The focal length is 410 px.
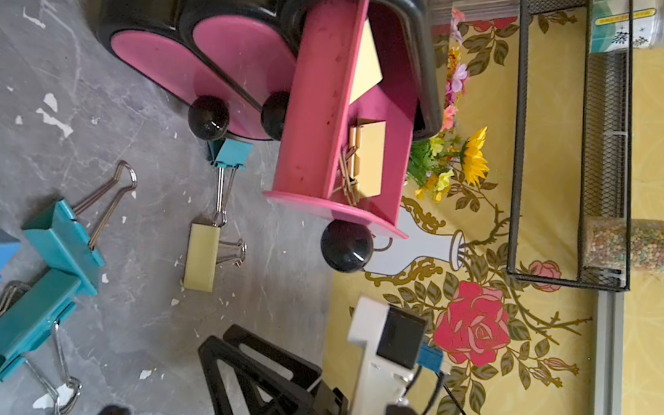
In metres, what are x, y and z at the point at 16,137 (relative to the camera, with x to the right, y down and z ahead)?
(-0.159, -0.033, 0.181)

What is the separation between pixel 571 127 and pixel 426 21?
671 millimetres

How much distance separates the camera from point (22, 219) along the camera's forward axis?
0.617ft

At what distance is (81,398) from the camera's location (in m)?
0.233

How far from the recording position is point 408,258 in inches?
31.09

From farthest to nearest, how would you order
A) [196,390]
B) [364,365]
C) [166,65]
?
[196,390] > [364,365] > [166,65]

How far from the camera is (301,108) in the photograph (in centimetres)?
17.5

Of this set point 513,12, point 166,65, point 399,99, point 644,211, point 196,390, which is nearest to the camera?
point 166,65

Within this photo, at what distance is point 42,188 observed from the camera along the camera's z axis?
197 mm

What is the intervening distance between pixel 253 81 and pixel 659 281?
0.698 m

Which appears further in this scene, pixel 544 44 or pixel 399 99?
pixel 544 44

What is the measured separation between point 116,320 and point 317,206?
181 mm

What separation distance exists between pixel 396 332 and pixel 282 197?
14.4cm

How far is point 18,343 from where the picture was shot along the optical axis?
0.561 ft

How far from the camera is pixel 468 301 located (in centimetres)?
75.5

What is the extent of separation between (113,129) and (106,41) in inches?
2.01

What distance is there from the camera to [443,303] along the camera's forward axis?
0.764 meters

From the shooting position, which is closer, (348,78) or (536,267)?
(348,78)

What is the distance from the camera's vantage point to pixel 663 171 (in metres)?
0.725

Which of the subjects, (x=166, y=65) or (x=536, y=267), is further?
(x=536, y=267)

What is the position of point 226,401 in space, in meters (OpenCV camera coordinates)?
(-0.069, 0.117, 0.261)

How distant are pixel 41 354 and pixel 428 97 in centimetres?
26.1

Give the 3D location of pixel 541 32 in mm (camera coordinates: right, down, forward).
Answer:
(355, -291, 807)
